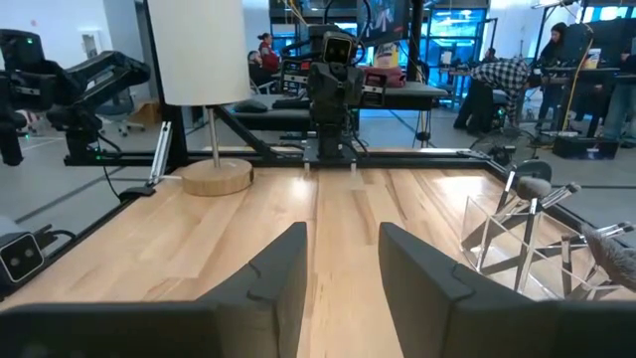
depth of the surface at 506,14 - 404 cm
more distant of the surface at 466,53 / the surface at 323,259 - the surface at 466,53
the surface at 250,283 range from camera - 6 cm
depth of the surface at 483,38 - 416 cm
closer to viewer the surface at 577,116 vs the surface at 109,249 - the surface at 109,249
